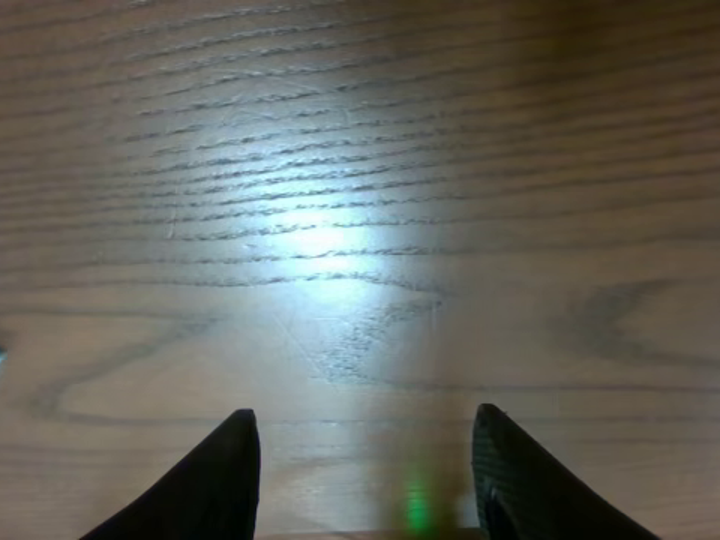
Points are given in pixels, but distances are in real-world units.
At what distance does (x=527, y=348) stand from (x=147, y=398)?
0.161 meters

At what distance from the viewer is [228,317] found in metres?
0.183

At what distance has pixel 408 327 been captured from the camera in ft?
0.597

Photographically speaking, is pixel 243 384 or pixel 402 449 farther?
pixel 402 449

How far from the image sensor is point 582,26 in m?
0.121

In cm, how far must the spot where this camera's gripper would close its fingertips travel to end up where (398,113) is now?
8.9

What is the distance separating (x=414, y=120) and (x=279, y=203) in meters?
0.049

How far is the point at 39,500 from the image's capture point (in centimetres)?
26.5

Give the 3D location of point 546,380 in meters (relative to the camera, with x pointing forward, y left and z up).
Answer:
(0.195, -0.075, -0.044)

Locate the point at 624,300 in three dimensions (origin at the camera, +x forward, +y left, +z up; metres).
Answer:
(0.170, -0.093, -0.011)

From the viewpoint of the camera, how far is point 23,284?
0.582 ft

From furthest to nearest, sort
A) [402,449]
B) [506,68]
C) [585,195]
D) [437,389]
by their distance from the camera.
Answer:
[402,449] > [437,389] > [585,195] > [506,68]

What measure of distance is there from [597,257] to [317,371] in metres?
0.113

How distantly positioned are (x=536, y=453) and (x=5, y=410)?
0.242 meters

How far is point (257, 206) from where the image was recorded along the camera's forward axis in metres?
0.155

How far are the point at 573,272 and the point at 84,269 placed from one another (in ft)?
0.558

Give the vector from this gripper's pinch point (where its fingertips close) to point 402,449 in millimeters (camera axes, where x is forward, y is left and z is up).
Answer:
(131, -19, -49)

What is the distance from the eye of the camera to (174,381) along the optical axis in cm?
20.5

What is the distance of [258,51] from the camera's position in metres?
0.128

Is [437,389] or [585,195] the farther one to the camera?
[437,389]

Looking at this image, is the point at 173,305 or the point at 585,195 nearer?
the point at 585,195

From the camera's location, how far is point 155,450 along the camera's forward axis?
0.768 ft

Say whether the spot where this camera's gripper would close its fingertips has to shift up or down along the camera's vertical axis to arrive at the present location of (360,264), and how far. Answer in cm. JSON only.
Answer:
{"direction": "up", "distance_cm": 3.6}

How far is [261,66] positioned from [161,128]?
36mm

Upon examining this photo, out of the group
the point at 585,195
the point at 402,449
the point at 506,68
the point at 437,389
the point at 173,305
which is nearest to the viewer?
the point at 506,68

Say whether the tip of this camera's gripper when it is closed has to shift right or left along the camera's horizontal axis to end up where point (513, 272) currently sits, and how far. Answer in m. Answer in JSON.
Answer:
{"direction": "right", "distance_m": 0.052}

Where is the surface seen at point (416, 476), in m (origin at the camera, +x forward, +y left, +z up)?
(0.238, -0.028, -0.101)
